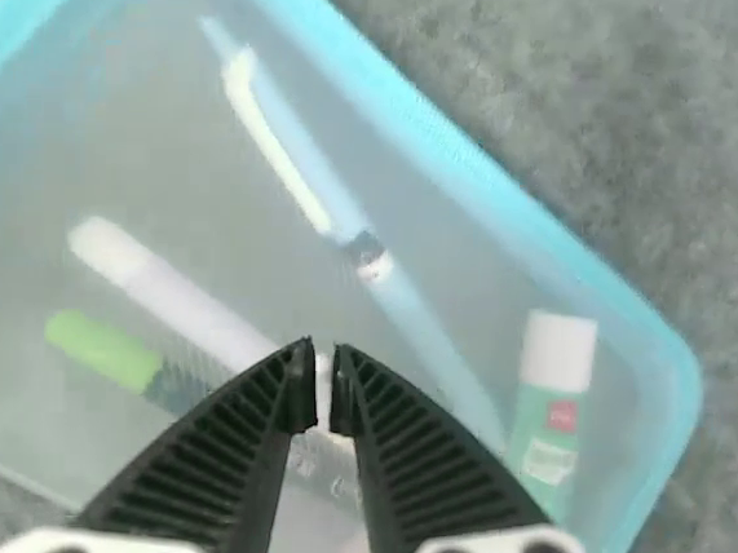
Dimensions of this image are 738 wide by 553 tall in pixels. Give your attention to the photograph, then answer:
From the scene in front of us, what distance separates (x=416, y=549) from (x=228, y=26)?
6.25 inches

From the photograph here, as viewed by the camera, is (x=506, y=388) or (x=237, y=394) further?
(x=506, y=388)

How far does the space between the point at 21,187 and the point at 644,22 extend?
0.690ft

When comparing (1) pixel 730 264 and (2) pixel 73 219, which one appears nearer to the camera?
(2) pixel 73 219

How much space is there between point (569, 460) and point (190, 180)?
0.508ft

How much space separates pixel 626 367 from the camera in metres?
0.204

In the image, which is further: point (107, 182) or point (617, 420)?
point (617, 420)

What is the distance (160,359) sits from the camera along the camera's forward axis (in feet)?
0.571

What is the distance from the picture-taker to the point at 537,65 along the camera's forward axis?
7.77 inches

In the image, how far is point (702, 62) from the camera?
209mm

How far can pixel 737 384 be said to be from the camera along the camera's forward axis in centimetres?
21.2

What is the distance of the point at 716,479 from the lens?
0.692 feet

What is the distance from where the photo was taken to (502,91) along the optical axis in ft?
0.640

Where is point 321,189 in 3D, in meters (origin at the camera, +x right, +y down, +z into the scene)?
(-0.015, -0.028, 0.184)

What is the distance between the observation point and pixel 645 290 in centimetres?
20.5

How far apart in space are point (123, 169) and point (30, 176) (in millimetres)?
25

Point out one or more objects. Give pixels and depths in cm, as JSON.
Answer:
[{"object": "glue stick", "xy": [547, 397], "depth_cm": 19.9}, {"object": "green highlighter", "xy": [102, 352], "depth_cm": 17.1}, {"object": "pale blue pen", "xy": [316, 204], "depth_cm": 18.3}, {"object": "white marker", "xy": [173, 286], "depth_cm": 17.5}]

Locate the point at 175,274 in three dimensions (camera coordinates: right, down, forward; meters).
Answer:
(-0.058, -0.001, 0.176)
